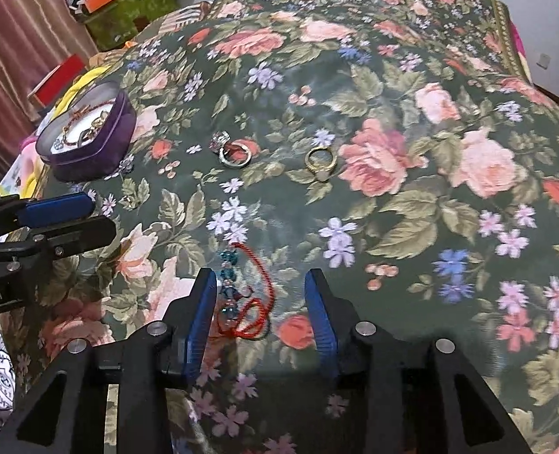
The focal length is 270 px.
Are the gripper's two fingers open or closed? Open
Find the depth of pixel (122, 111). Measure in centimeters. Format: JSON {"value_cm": 18.2}
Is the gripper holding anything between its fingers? No, the gripper isn't holding anything; a beaded item with a red cord lies on the fabric near its fingertips.
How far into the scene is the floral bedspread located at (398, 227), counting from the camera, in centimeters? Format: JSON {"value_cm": 12.8}
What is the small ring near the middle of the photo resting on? The ring is resting on a dark fabric with a floral pattern.
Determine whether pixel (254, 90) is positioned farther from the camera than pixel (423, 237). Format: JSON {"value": true}
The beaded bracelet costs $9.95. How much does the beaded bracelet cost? $9.95
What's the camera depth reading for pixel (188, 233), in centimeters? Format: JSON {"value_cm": 15.0}
